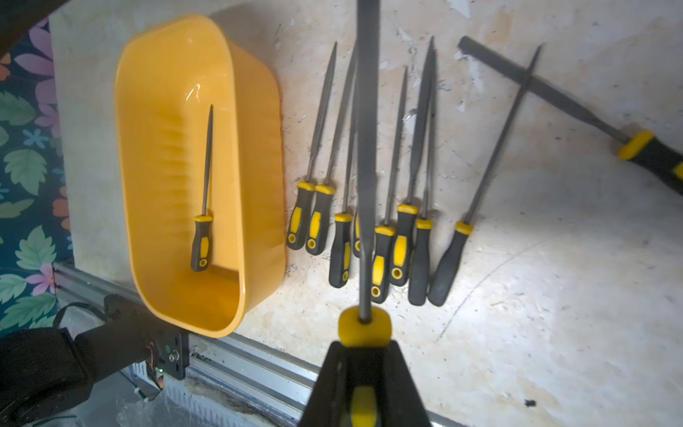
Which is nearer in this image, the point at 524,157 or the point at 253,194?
the point at 524,157

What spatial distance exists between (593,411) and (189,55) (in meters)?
0.42

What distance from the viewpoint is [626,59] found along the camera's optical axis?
0.14m

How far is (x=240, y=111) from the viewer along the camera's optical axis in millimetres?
192

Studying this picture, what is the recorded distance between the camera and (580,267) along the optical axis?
159 millimetres

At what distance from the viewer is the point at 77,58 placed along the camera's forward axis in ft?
1.35

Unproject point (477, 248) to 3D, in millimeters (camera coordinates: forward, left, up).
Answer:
(186, -101, -24)

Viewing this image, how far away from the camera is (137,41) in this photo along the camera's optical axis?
234 mm

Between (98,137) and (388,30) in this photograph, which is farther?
(98,137)

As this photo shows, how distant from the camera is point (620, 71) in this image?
141mm

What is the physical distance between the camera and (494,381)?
190 millimetres

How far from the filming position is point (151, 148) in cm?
27.8

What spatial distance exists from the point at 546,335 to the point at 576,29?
0.18m

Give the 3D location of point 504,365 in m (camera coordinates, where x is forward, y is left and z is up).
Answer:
(0.186, -0.121, -0.105)

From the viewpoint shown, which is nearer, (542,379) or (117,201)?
(542,379)

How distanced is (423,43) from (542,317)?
200mm

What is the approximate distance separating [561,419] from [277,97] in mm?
322
